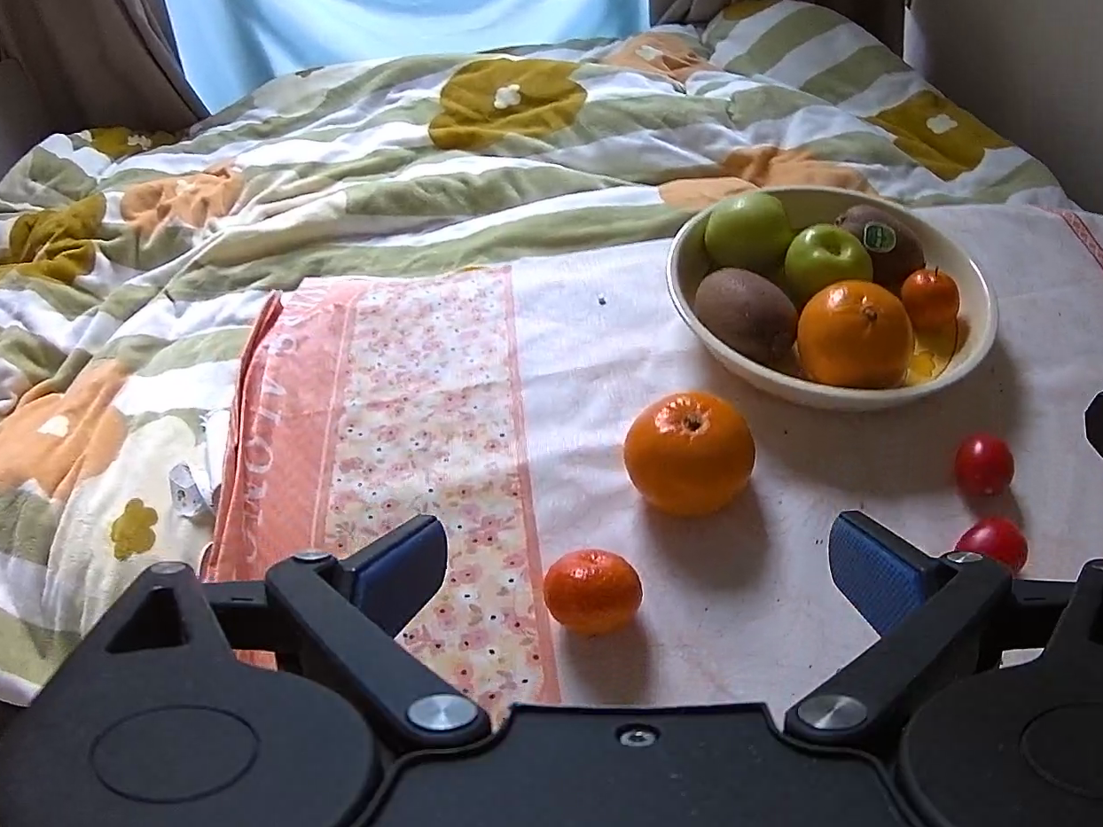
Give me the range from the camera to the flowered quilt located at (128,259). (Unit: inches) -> 31.3
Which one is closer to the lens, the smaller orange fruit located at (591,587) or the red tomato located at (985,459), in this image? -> smaller orange fruit
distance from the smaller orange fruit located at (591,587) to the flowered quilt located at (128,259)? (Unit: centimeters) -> 98.4
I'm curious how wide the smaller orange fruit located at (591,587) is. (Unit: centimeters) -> 3.9
